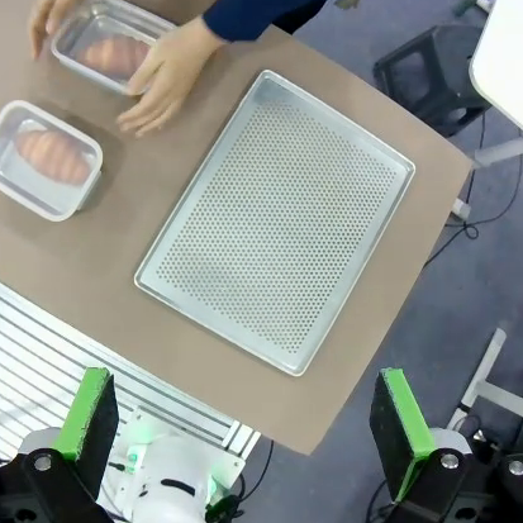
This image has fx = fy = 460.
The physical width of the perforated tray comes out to 30cm.
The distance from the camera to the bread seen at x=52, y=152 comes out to 65cm.
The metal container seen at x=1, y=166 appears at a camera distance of 67cm.
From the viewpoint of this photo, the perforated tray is 72cm away.
